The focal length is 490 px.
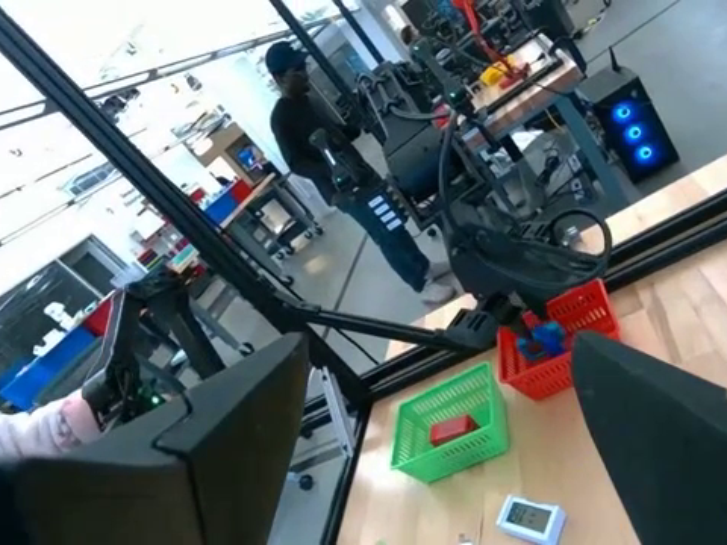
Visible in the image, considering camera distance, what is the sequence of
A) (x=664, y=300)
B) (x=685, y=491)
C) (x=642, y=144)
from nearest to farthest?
(x=685, y=491)
(x=664, y=300)
(x=642, y=144)

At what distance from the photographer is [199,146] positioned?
4827 mm

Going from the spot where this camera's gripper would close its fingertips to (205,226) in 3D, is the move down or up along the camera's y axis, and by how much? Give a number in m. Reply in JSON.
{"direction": "up", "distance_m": 0.088}

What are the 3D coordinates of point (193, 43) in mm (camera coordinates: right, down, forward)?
(-1571, -2128, 4652)

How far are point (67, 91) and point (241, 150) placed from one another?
14.853 feet

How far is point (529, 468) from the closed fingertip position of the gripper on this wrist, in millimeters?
498

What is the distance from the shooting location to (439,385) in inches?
26.34

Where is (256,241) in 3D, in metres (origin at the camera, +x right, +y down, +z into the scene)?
(-1.108, -0.327, 5.259)

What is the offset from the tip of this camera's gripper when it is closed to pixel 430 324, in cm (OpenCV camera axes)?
(11.1, 8.2, 82.6)

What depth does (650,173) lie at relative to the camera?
90.86 inches

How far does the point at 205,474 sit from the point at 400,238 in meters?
2.468

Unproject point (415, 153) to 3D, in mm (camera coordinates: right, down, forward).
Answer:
(50, -113, 467)

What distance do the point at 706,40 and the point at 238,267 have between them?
12.081 feet

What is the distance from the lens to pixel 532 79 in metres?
1.816

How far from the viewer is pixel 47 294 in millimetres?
4151

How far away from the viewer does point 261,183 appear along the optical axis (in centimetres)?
513.6

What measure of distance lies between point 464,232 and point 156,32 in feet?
16.099

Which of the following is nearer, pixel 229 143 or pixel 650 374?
pixel 650 374

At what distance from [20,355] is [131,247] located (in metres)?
1.174

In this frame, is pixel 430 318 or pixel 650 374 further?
pixel 430 318

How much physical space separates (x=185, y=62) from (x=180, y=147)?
764mm

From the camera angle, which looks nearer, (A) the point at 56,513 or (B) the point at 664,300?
(A) the point at 56,513

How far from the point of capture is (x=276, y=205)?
541.3cm

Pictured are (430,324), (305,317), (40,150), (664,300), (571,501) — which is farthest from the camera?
(40,150)

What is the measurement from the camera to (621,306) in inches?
24.38

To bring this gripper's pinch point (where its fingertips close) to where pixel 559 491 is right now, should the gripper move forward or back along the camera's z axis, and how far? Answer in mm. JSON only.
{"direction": "forward", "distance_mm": 379}

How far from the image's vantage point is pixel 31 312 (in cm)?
407.3
